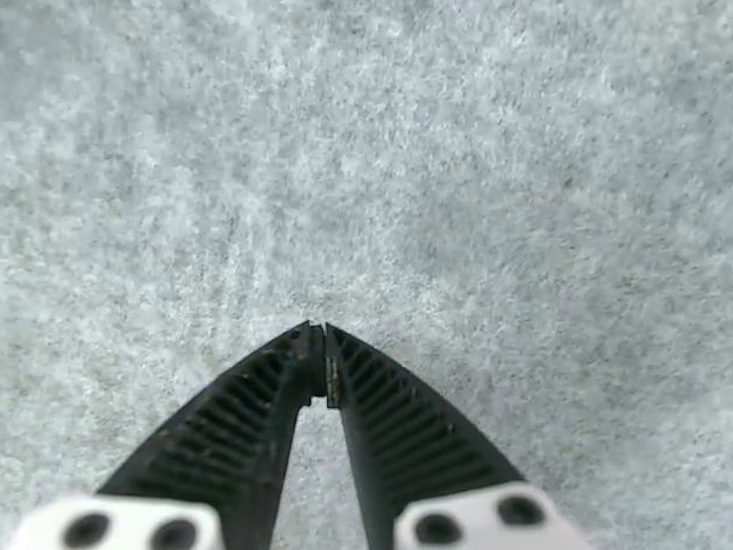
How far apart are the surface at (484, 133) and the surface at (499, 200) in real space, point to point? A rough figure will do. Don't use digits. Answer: two centimetres
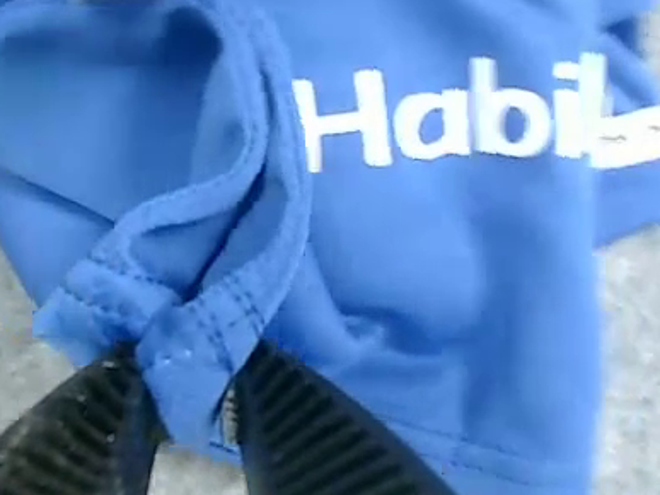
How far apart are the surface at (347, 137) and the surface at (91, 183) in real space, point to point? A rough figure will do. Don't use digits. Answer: five centimetres
